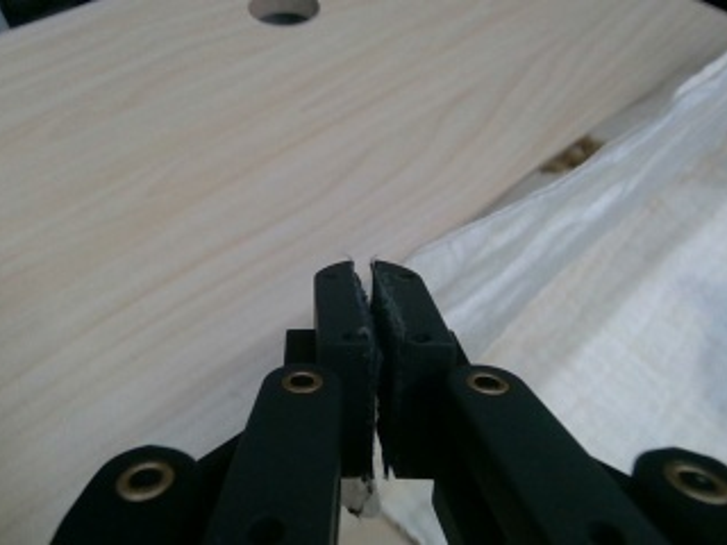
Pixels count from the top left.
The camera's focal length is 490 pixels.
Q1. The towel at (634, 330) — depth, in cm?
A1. That's 22.1 cm.

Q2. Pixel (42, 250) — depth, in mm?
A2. About 212 mm.

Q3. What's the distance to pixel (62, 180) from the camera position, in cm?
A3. I'd say 23.5 cm.

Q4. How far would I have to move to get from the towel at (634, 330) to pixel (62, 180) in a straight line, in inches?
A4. Approximately 10.9 in.

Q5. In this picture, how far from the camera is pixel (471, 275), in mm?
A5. Somewhere near 190 mm.

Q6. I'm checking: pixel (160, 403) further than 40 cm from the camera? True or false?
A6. false

